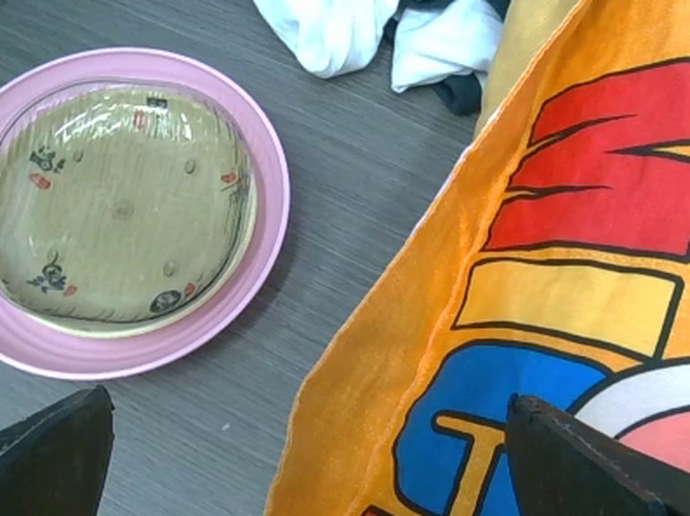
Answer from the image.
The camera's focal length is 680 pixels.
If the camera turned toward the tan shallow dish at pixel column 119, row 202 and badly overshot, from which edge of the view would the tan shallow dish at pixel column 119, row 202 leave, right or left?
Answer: Right.
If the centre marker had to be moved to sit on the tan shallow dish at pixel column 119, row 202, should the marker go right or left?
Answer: Left.
